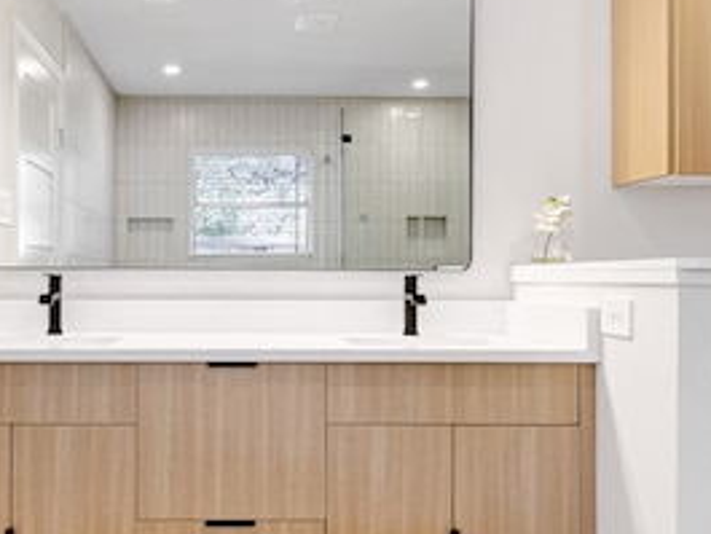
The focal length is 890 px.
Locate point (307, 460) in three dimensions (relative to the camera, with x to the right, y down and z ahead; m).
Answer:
(-0.12, 0.45, 2.08)

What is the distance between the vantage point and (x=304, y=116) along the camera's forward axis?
8.61 ft

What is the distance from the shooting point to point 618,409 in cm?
208

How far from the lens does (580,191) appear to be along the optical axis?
9.14 ft

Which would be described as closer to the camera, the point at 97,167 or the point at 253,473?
the point at 253,473

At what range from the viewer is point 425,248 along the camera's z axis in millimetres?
2682

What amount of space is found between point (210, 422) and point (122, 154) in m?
0.91

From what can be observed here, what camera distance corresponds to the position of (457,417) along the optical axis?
2.14 metres

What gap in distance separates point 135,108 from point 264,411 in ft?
3.39

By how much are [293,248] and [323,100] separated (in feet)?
1.45

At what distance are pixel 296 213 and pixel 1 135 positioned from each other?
90cm

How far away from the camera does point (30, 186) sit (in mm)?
2515

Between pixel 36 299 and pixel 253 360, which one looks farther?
pixel 36 299

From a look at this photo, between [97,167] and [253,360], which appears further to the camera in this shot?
[97,167]

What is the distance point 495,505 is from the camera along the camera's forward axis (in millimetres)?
2135

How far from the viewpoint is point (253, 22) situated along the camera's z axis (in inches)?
103

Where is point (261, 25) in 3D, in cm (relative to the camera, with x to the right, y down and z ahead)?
(-28, -71, 262)

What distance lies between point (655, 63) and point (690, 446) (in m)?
1.15

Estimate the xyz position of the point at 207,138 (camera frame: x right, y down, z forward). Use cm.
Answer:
(-44, -38, 258)

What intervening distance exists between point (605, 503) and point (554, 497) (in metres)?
0.11

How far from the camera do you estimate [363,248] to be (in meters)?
2.65
